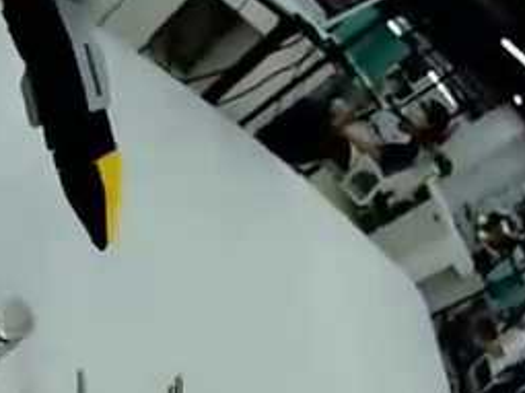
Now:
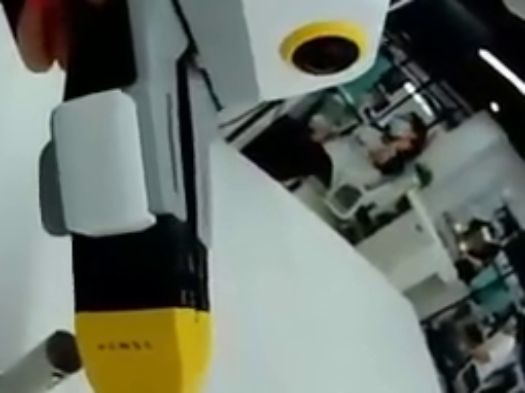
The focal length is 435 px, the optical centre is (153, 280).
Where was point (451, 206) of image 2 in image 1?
[471, 198]
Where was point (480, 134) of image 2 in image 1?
[504, 127]
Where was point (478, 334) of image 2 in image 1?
[492, 328]
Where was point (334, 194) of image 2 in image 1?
[351, 179]
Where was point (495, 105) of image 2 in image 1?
[518, 98]
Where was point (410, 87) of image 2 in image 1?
[434, 76]
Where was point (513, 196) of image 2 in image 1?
out of view
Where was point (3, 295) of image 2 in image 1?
out of view
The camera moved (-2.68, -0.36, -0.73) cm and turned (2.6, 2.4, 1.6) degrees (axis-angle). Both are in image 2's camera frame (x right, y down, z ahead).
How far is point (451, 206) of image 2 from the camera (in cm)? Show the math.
In image 1: (471, 198)
Lens distortion: too large to triangulate
Depth: about 474.9 cm
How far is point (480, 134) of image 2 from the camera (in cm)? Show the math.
In image 1: (504, 127)
Lens distortion: too large to triangulate
Depth: about 441.7 cm
